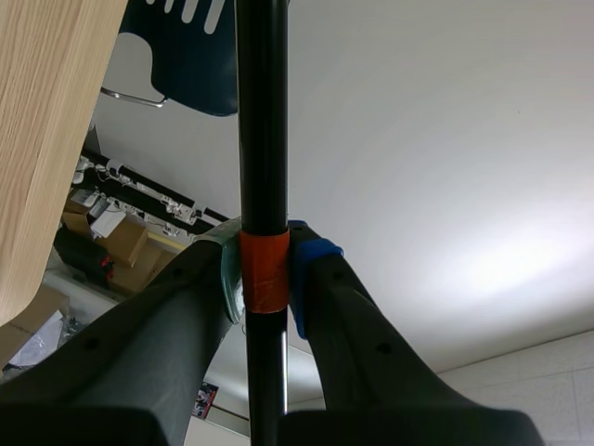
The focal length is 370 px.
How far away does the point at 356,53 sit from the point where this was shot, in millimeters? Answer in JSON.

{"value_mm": 1020}

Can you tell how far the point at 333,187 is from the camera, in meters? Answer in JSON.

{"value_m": 1.44}

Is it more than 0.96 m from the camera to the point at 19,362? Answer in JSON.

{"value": true}

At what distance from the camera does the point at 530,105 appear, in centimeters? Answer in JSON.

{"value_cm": 97}

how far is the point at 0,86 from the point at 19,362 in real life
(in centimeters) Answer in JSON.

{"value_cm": 186}

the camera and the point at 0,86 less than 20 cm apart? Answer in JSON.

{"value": false}

